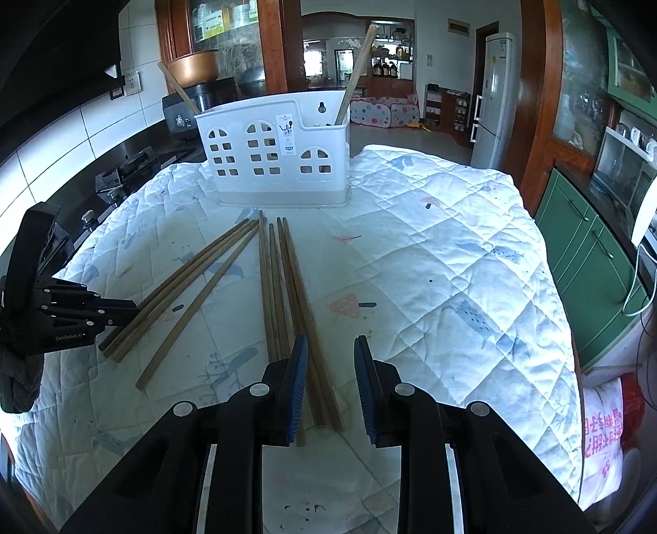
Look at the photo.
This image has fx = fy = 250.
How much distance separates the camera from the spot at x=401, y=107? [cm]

About 310.1 cm.

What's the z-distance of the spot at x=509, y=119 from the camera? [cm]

The spot at x=509, y=119 sits about 111.6 cm away.

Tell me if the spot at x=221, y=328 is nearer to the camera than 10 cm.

No.

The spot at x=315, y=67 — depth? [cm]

I'd say 359.5 cm.

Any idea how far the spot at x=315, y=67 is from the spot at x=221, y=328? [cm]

Roughly 535.1 cm.

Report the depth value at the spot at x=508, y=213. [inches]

It's 11.2 in away.

